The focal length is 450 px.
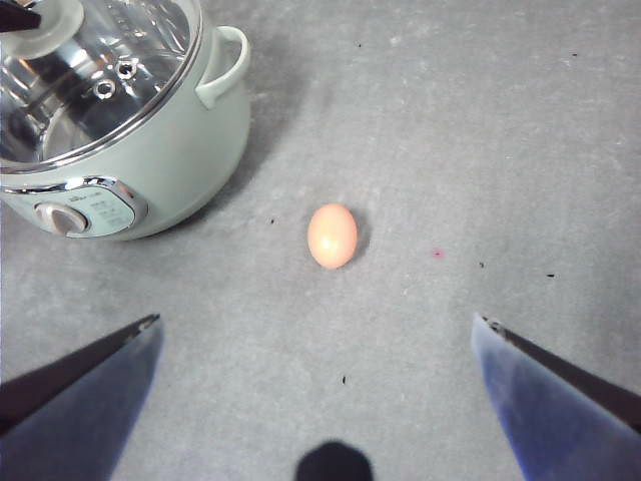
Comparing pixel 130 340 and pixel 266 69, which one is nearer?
pixel 130 340

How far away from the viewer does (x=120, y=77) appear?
447mm

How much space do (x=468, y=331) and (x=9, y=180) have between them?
371 mm

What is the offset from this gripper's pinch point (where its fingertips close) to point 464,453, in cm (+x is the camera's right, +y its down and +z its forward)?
(9.5, 12.5, 18.5)

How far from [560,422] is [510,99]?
410mm

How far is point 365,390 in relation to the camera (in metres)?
0.35

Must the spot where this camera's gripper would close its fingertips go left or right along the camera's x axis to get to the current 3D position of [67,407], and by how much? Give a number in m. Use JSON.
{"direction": "left", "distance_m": 0.049}

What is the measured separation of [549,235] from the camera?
1.232 ft

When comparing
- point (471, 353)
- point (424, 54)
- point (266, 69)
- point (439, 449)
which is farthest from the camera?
point (266, 69)

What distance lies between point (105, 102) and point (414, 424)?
413 millimetres

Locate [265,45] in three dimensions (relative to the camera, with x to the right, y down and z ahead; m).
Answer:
(-0.075, -0.232, 0.544)

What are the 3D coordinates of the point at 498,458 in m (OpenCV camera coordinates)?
(0.117, 0.152, 0.313)

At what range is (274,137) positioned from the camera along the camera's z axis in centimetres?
47.8

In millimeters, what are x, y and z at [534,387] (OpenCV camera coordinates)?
(47, 34, 104)

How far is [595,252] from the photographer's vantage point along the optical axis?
0.36 m

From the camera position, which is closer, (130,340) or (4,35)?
(130,340)

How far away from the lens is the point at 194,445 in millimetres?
355

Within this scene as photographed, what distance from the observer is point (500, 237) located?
0.38 metres

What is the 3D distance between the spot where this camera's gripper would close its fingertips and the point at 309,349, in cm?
24.7

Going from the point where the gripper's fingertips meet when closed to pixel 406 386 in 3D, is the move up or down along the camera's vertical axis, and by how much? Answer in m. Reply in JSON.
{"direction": "down", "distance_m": 0.087}

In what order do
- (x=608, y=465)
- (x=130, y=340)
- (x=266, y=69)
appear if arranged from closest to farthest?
(x=608, y=465) → (x=130, y=340) → (x=266, y=69)

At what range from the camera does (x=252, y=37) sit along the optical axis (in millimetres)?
554

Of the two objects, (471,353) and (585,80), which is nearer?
(471,353)

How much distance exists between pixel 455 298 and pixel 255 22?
42.1 cm

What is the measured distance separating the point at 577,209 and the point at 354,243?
7.45 inches

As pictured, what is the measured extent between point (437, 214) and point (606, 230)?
0.13 metres

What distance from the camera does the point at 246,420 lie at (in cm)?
35.6
